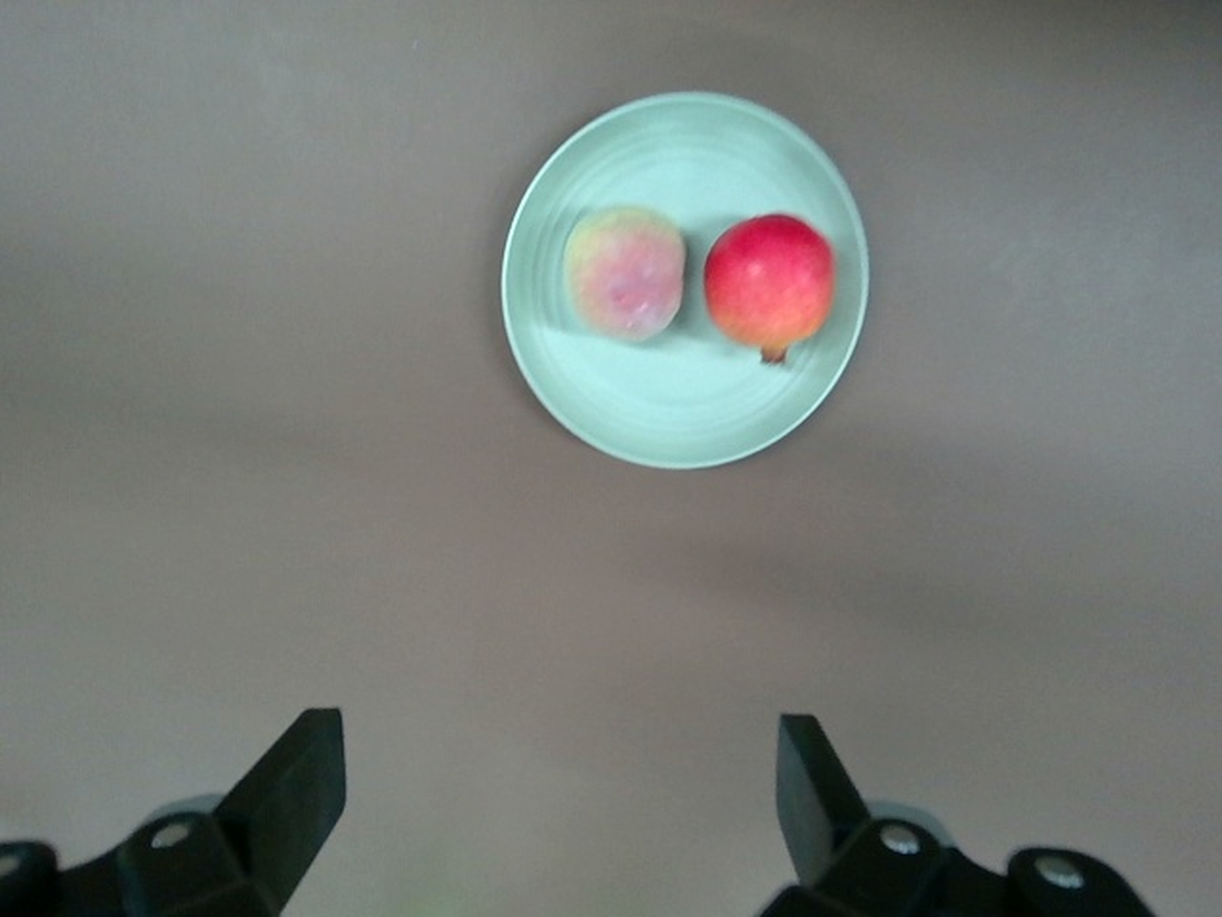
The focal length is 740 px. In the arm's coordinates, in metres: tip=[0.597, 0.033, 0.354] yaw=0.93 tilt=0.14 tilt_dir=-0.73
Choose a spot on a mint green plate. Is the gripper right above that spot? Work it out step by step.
Mint green plate: at (684, 400)
Where the gripper would land: (600, 420)
Error right in the image: about 0.057 m
Error up in the image: about 0.011 m
Image right, in the arm's axes = (cos(yaw), sin(yaw)) = (cos(0.93), sin(0.93)) = (0.598, 0.802)
Image up, in the arm's axes = (-sin(yaw), cos(yaw)) = (-0.802, 0.598)
Move = error right * image right + error up * image up = 0.057 * (0.598, 0.802) + 0.011 * (-0.802, 0.598) = (0.025, 0.052) m
Goal = tip + move = (0.597, 0.033) + (0.025, 0.052) = (0.622, 0.085) m
Distance to move = sqrt(0.025^2 + 0.052^2) = 0.058 m
Lined up (within 0.02 m)? 0.058 >= 0.02, so no
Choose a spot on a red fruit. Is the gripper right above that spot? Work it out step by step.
Red fruit: at (770, 268)
Where the gripper would land: (600, 420)
Error right in the image: about 0.096 m
Error up in the image: about 0.097 m
Image right, in the arm's axes = (cos(yaw), sin(yaw)) = (cos(0.93), sin(0.93)) = (0.598, 0.802)
Image up, in the arm's axes = (-sin(yaw), cos(yaw)) = (-0.802, 0.598)
Move = error right * image right + error up * image up = 0.096 * (0.598, 0.802) + 0.097 * (-0.802, 0.598) = (-0.020, 0.135) m
Goal = tip + move = (0.597, 0.033) + (-0.020, 0.135) = (0.577, 0.168) m
Distance to move = sqrt((-0.020)^2 + 0.135^2) = 0.136 m
Lined up (within 0.02 m)? 0.136 >= 0.02, so no
